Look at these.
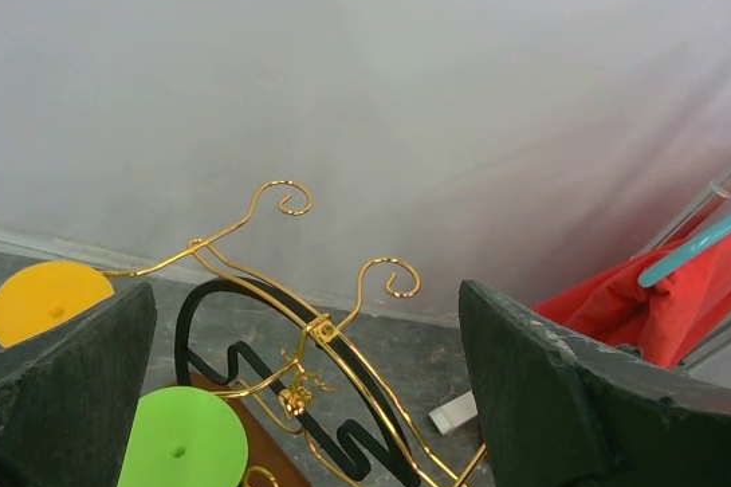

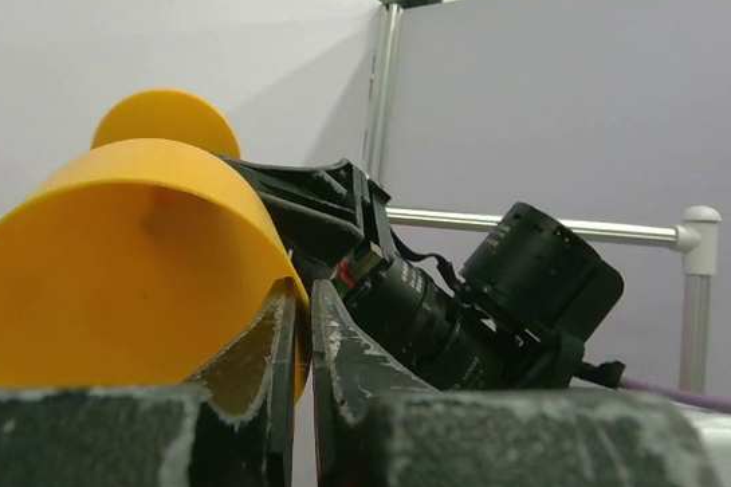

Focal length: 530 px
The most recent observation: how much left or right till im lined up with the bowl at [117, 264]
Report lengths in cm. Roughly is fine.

left: 6 centimeters

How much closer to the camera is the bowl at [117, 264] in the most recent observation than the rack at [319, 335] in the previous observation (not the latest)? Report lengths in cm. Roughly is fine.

18 centimeters

